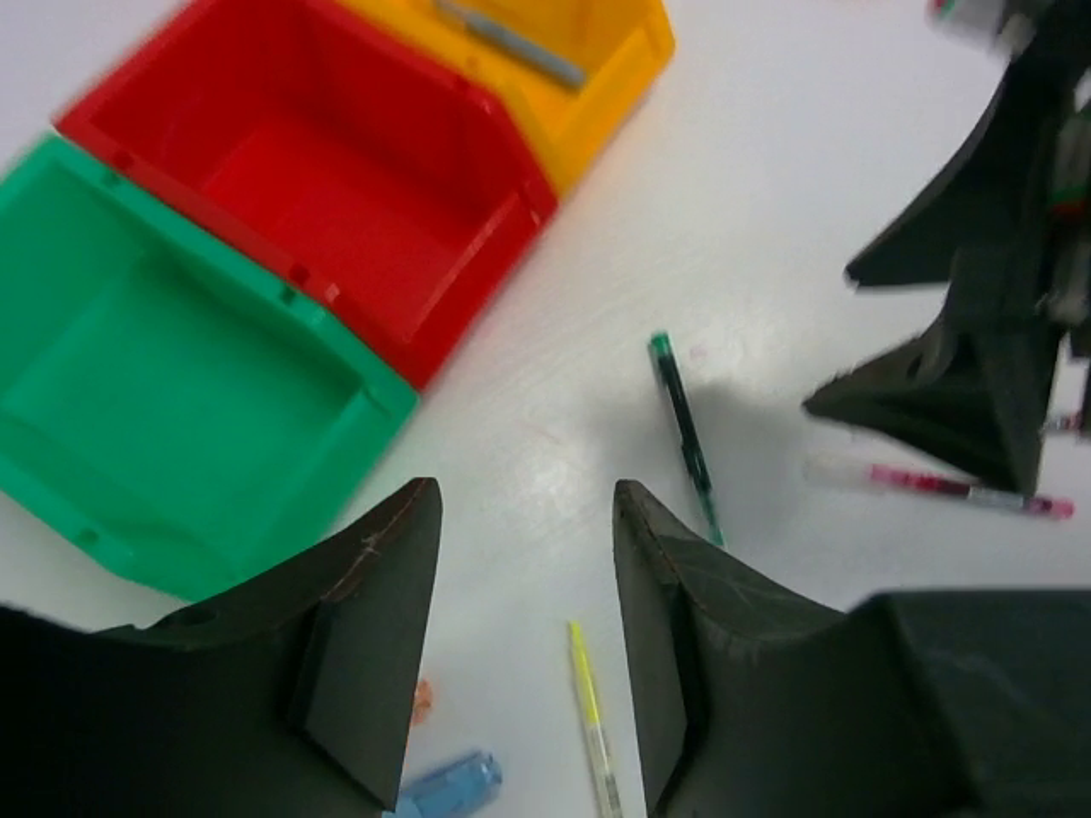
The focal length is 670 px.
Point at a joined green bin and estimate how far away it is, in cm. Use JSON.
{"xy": [195, 418], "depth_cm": 31.7}
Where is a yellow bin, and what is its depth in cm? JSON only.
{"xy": [619, 41], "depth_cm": 35.9}
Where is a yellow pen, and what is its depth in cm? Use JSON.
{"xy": [582, 665], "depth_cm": 30.7}
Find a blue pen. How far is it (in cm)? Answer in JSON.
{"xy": [461, 788], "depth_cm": 28.3}
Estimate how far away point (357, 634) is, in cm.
8.7
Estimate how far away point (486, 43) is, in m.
0.381
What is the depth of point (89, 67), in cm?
36.2
